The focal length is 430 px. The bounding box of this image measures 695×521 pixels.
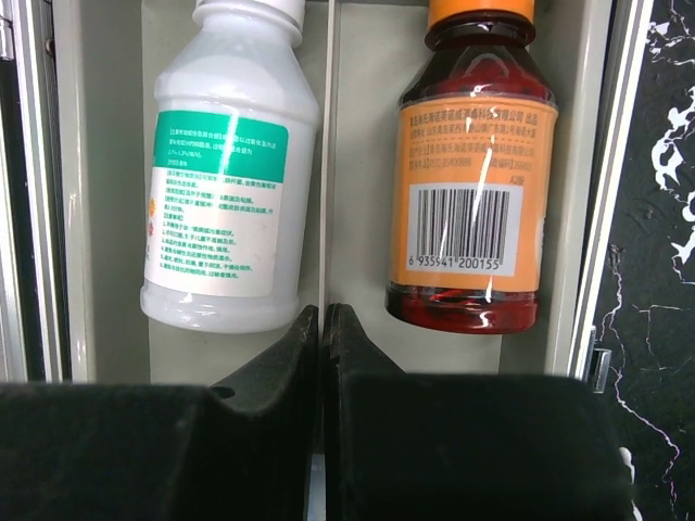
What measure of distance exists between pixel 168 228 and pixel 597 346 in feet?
0.794

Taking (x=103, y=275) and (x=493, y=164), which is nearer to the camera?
(x=493, y=164)

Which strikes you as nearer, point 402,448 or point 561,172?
point 402,448

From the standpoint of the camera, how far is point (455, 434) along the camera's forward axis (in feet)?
0.103

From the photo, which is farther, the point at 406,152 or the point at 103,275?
the point at 103,275

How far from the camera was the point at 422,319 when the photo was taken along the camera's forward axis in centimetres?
13.7

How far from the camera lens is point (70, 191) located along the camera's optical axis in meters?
0.151

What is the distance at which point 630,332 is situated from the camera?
0.249 m

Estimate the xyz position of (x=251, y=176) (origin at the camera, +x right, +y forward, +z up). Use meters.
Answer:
(-0.030, 0.131, 0.027)

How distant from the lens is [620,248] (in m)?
0.238

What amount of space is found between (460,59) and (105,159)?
0.431 ft

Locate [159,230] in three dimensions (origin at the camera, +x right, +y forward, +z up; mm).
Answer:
(-59, 132, 11)

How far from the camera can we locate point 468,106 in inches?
5.01

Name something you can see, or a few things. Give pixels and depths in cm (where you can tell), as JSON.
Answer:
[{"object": "green label", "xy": [228, 169], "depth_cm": 12.8}, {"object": "orange label", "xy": [472, 185], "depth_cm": 12.9}, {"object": "divider", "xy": [329, 163]}]

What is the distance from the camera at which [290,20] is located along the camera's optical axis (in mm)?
140

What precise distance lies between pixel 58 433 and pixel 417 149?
0.125m

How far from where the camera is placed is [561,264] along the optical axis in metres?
0.151

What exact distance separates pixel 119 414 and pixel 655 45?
28.3 cm
